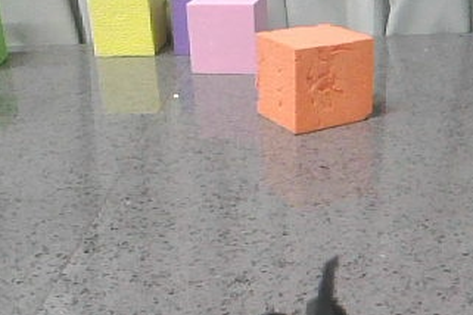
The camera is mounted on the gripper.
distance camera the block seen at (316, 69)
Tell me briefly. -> Roughly 0.48 m from the viewpoint.
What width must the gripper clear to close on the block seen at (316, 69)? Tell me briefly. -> 0.08 m or so.
